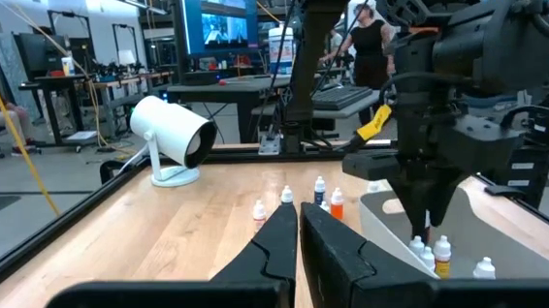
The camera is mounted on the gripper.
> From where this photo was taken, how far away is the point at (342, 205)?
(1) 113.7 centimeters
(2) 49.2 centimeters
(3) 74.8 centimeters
2
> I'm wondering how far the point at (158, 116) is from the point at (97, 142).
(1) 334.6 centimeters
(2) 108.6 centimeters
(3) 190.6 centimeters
1
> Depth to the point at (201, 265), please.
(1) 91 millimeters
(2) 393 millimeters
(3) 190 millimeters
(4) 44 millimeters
2
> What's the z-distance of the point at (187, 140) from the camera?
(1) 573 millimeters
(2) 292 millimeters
1
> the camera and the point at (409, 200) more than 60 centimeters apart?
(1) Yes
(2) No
2
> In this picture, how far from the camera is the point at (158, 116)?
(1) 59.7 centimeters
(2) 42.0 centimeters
1
